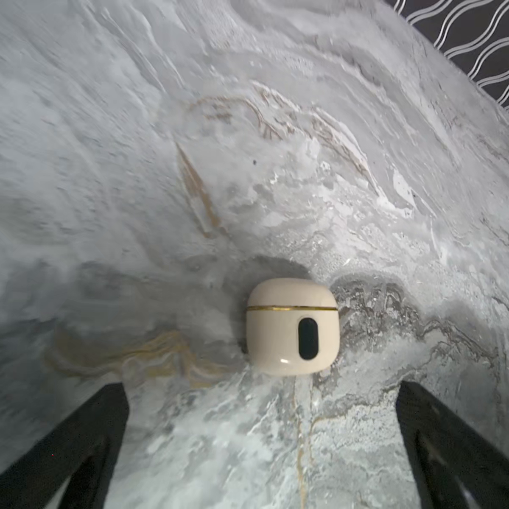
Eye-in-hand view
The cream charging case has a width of 51 millimeters.
